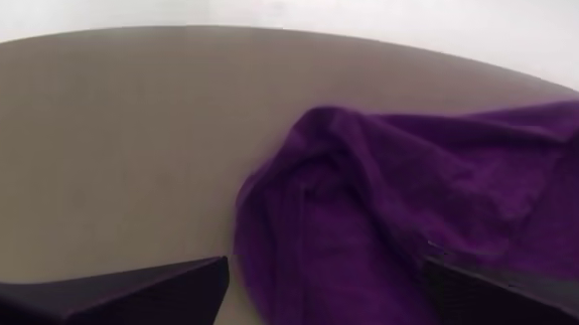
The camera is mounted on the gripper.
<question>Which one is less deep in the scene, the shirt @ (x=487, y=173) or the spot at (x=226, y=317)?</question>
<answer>spot at (x=226, y=317)</answer>
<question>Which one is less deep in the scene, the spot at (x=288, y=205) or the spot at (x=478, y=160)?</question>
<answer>spot at (x=288, y=205)</answer>
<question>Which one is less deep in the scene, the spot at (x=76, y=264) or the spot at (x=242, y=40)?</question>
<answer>spot at (x=76, y=264)</answer>
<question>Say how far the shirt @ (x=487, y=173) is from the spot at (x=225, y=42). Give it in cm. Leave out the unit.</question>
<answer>25</answer>
